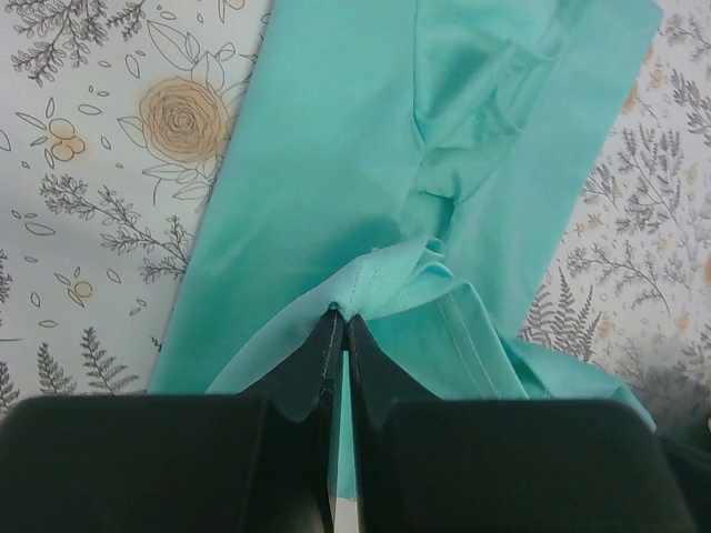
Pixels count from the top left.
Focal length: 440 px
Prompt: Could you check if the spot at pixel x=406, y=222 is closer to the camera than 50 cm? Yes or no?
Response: Yes.

